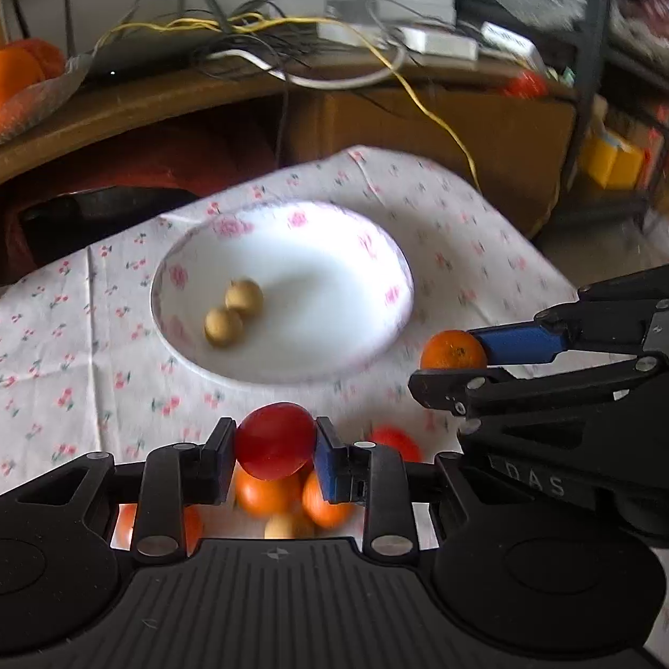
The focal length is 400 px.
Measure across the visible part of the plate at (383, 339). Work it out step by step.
True span ≈ 18.0 cm
Edge pixels: (151, 302), (413, 283)
Apparent span = √((413 − 151)² + (302 − 283)²) = 263 px
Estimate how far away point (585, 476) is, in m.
0.061
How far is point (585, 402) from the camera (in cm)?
8.5
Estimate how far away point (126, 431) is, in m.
0.240
